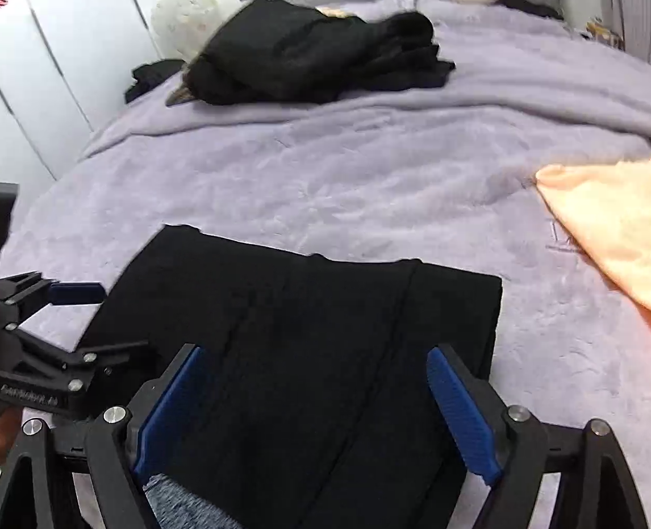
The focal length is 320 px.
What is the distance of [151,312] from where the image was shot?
0.706 ft

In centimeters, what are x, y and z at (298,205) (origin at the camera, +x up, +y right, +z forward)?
(6.4, -2.9, 34.4)

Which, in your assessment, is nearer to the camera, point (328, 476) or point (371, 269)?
point (328, 476)

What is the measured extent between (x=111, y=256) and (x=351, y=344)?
1.167 ft

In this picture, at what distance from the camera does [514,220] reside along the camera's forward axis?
0.847 feet

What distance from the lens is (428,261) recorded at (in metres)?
0.251

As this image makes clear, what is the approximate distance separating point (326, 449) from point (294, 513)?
0.037 meters

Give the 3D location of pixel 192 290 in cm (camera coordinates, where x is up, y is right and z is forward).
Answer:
(-1.9, -9.6, 21.7)

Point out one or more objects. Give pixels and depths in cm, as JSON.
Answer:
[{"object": "pants", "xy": [324, 324], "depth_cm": 17.3}]

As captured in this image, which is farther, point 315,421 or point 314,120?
point 314,120

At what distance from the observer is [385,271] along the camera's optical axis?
0.568 ft

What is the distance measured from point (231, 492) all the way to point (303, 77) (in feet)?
1.789

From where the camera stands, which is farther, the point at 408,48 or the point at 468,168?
the point at 408,48

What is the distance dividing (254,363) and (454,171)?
282 millimetres

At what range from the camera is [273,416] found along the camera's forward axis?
0.153 meters

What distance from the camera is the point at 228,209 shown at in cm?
37.1

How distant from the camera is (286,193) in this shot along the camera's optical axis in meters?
0.366

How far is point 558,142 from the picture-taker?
1.002 ft
